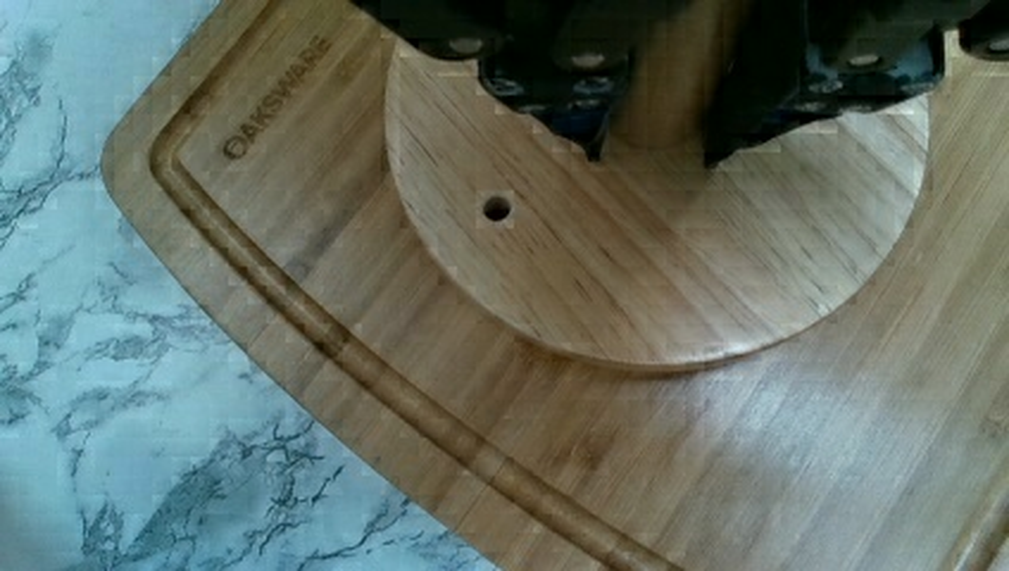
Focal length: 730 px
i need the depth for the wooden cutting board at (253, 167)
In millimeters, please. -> 233
